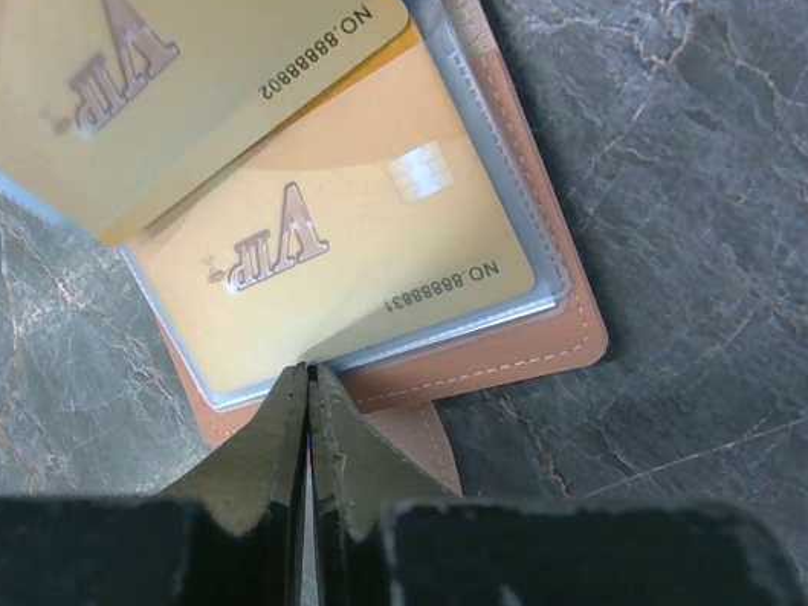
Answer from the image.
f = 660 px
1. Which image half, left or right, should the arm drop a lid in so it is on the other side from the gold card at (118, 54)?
right
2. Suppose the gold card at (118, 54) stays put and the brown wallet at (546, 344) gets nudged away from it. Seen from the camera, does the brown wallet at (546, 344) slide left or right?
right
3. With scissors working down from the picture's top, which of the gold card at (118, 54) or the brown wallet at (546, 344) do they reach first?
the gold card
